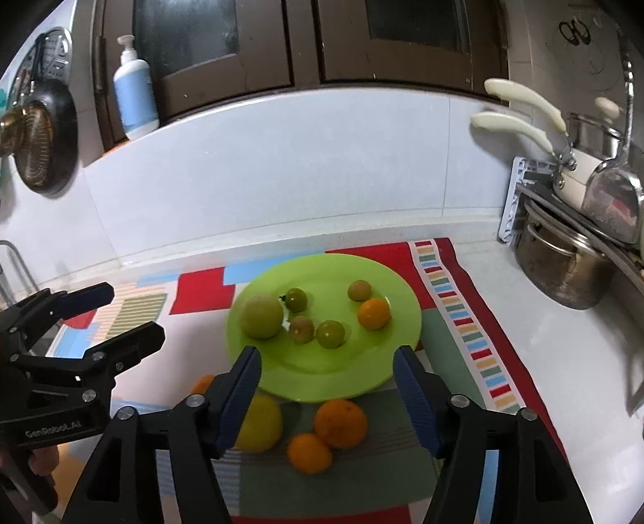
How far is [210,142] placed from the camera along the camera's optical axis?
300mm

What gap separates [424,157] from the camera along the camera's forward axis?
1.102 ft

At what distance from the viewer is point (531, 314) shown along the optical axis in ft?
0.841

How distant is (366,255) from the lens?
1.216ft

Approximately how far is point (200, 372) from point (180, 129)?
31.4 centimetres

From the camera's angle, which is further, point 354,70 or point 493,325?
point 354,70

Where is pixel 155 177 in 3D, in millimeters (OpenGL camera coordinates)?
(-249, 131, -313)

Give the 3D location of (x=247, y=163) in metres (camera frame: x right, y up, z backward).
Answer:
(-0.102, 0.136, -0.325)

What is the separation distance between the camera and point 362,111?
0.297m

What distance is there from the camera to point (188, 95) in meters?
0.306

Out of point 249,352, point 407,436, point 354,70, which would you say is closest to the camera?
point 249,352

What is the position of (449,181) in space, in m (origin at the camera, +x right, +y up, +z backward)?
(0.200, 0.131, -0.358)

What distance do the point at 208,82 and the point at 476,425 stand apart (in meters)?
0.469

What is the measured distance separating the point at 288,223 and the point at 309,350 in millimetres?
199

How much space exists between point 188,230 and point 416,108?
1.265 feet

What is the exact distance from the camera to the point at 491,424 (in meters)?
0.059

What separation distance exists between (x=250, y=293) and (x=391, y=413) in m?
0.220

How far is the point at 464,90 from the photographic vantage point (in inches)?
12.83

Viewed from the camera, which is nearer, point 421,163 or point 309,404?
point 309,404

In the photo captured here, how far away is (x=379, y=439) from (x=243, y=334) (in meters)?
0.179

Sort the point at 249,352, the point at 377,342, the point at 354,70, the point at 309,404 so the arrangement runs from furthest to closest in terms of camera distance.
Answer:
the point at 354,70
the point at 377,342
the point at 309,404
the point at 249,352

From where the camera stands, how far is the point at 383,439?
0.173 m

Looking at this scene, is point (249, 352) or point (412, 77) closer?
point (249, 352)
